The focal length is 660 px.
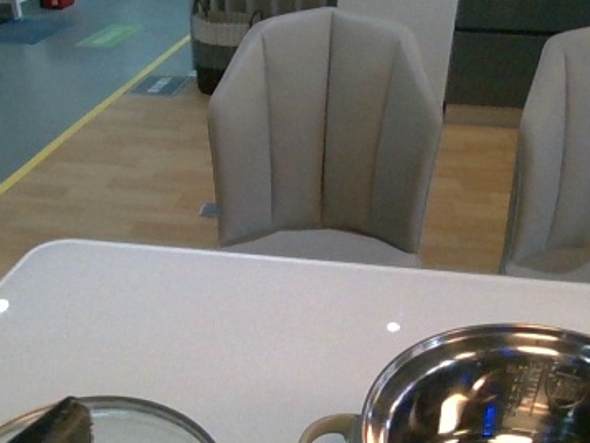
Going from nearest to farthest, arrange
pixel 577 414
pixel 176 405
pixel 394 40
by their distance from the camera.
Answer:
pixel 577 414 → pixel 176 405 → pixel 394 40

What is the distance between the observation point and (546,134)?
1.338 m

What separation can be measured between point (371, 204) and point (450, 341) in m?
1.067

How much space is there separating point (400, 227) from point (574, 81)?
0.455 meters

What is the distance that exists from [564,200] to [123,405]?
3.783ft

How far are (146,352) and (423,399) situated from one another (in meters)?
0.338

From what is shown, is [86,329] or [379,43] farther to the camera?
[379,43]

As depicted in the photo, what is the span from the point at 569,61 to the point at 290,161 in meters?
0.612

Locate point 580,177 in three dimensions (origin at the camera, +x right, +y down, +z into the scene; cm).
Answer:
(61.0, -9.2, 142.4)

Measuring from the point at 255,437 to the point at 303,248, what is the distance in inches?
36.54

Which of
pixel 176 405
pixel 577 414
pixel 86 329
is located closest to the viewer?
pixel 577 414

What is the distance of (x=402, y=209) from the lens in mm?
1455

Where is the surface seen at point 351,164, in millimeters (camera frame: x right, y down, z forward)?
(126, -126, 1502)

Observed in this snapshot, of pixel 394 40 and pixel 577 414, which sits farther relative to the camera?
pixel 394 40

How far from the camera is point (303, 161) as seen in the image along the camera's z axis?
4.979ft

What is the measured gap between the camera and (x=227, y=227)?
1.493 metres

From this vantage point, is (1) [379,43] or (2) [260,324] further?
(1) [379,43]

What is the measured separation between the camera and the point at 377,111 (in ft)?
4.705

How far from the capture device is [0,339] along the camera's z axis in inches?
27.12

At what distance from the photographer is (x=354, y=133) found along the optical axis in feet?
4.841

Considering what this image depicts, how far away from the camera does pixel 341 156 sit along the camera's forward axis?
1508mm

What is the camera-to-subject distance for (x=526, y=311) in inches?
29.50

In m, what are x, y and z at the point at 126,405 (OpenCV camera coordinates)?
(-0.152, 0.166, 0.580)
